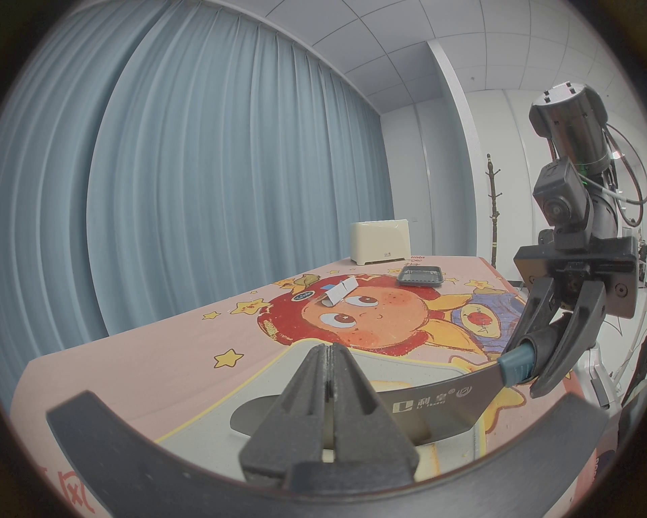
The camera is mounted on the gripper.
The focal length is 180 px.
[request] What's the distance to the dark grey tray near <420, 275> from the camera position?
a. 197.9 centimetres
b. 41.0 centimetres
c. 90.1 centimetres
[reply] b
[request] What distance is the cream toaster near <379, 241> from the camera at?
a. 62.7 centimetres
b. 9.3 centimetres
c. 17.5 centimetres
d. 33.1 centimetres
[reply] a
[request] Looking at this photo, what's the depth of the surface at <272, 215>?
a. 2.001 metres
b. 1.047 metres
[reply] b
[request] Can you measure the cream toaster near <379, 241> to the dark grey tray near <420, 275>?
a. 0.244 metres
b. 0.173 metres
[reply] a
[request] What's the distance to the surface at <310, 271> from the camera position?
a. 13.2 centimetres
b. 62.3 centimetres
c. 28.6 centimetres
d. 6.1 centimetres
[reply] b
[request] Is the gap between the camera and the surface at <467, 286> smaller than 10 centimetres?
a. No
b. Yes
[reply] a
